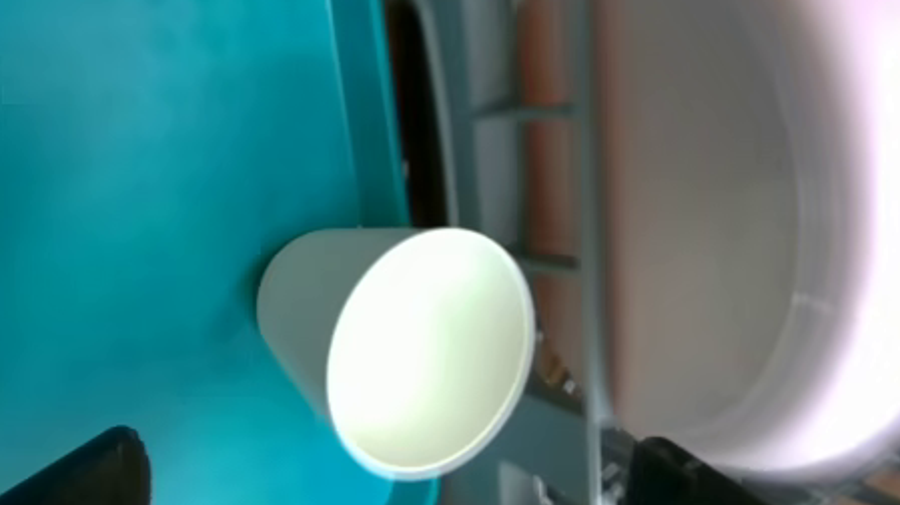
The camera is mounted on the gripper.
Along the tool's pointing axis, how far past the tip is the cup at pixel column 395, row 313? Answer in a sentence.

For the fingertips to be even with the cup at pixel column 395, row 313, the arm must advance 0.105 m.

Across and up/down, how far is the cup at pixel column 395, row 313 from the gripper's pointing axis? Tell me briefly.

You'd move 0.002 m to the right and 0.043 m down.

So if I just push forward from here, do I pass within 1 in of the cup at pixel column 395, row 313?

No

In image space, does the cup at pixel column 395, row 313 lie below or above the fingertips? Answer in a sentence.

The cup at pixel column 395, row 313 appears above the fingertips in the photo.

